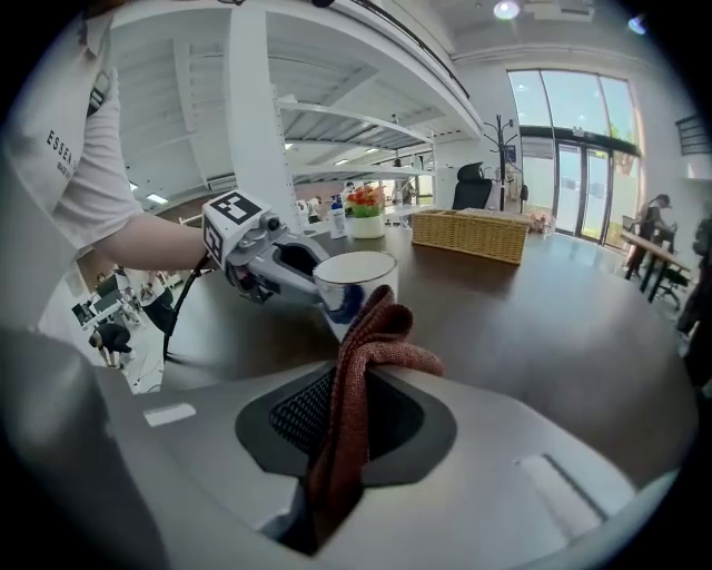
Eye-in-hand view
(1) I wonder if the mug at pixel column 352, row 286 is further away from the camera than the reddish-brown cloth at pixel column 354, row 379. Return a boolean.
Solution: true
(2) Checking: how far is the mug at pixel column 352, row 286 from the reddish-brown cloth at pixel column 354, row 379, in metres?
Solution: around 0.07 metres
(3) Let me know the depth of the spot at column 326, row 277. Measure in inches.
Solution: around 6 inches
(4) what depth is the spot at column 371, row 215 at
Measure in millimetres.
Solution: around 568 millimetres
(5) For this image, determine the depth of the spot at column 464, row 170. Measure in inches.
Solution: around 44 inches
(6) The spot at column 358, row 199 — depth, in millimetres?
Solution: around 524 millimetres
